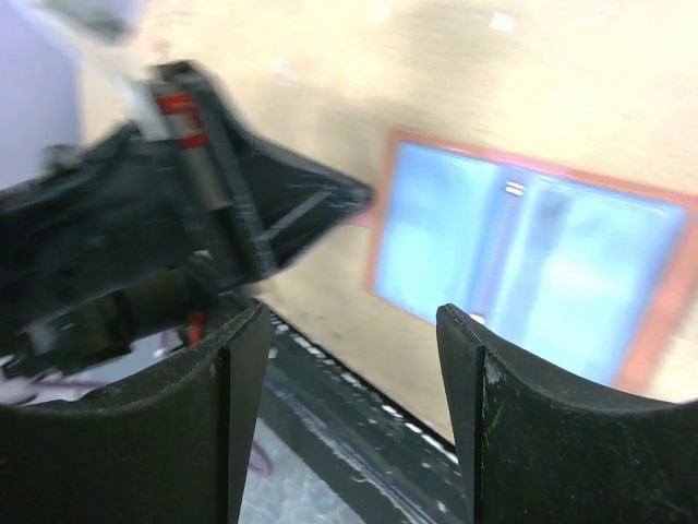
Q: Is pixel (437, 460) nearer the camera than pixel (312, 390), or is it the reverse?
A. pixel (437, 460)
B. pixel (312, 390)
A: A.
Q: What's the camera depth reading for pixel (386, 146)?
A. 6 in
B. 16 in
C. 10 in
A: C.
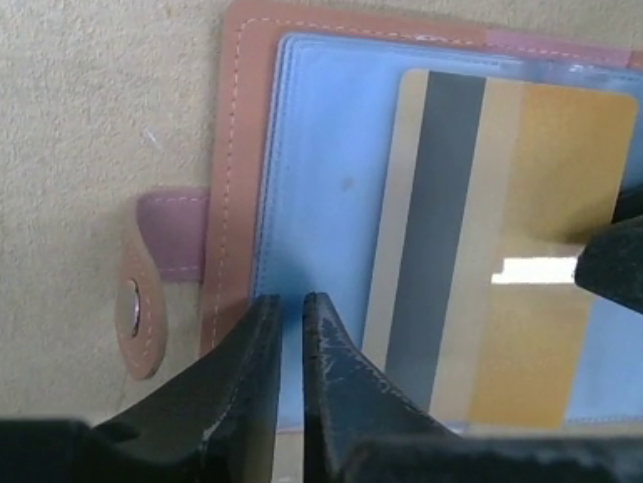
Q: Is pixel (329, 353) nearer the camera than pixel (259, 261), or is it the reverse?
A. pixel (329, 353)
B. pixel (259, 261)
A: A.
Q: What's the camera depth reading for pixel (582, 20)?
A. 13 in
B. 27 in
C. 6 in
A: C.
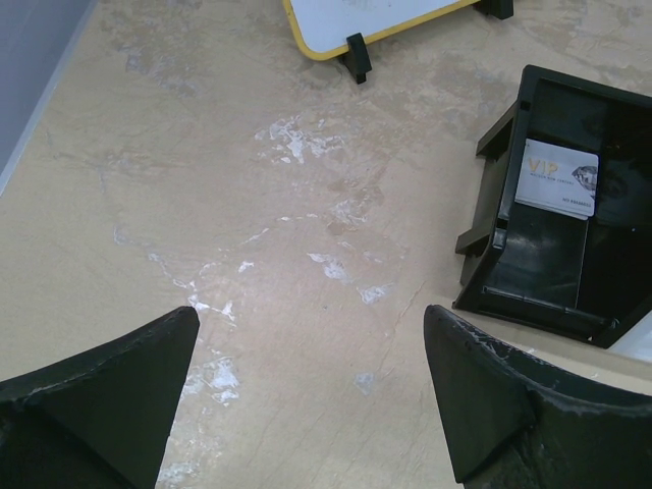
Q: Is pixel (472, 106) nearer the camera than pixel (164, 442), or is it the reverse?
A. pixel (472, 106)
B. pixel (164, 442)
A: B.
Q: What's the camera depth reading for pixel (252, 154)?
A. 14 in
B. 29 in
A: A.
